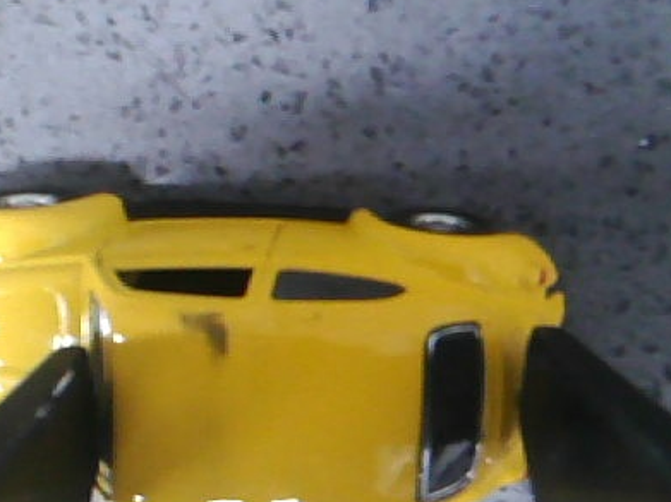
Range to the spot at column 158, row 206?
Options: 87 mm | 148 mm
148 mm
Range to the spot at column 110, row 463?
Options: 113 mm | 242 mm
113 mm
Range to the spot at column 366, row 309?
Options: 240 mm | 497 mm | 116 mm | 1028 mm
116 mm
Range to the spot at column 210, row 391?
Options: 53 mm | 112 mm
112 mm
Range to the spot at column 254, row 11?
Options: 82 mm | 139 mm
139 mm
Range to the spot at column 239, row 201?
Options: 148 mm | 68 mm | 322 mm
148 mm
